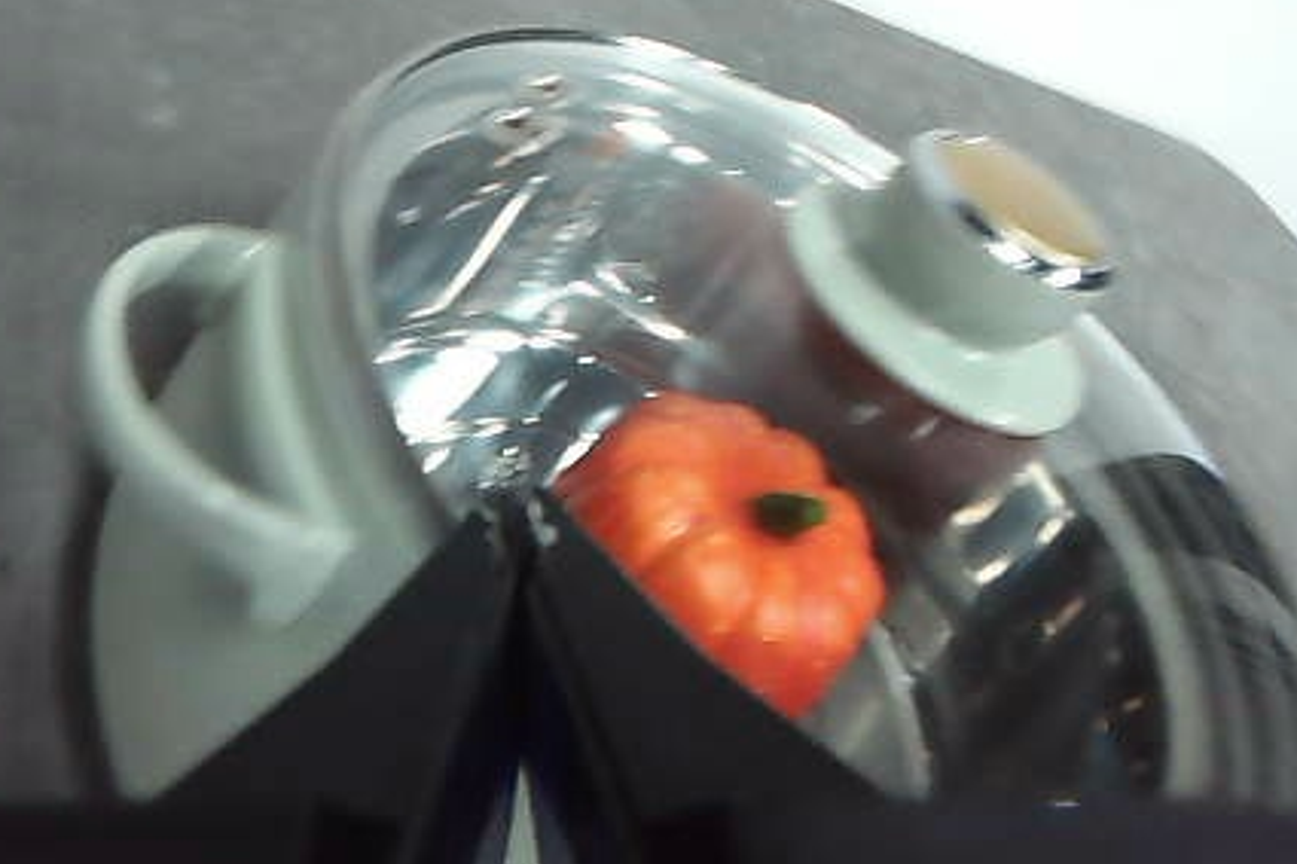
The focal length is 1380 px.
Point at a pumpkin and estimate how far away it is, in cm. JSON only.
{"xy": [737, 541], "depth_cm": 30.6}
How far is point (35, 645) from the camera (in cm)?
32.3
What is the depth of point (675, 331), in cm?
41.2
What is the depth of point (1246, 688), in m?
0.302
